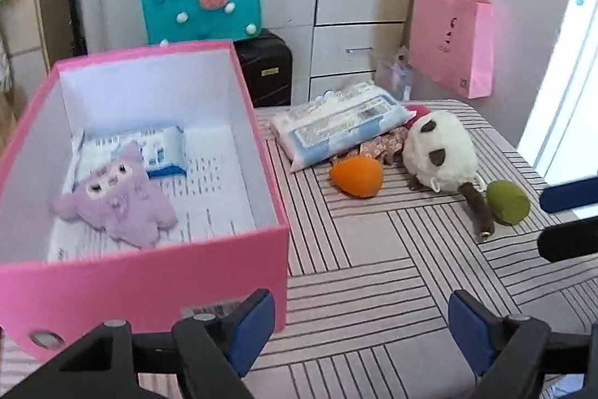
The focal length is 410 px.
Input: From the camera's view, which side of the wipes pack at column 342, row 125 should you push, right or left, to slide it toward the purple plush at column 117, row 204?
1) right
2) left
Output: 1
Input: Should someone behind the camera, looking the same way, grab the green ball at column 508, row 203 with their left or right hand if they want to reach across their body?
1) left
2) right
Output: 1
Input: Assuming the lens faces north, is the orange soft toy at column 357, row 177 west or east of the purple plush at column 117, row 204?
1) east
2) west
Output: 1
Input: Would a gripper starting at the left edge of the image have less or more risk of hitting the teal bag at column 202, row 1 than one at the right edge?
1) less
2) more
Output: 2
